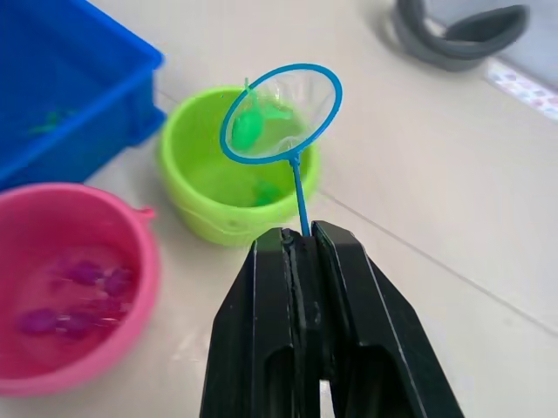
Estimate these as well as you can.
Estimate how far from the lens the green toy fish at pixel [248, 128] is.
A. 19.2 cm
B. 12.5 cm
A.
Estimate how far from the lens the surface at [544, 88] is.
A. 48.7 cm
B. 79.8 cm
A.
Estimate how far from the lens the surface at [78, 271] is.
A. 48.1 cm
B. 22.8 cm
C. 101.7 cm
B.
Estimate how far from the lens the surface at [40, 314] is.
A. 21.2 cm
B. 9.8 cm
A.
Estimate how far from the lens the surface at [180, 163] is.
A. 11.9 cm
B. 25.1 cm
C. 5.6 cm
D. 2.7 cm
B.
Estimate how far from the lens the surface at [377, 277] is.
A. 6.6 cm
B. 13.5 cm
A.
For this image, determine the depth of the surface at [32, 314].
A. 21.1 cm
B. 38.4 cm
A.
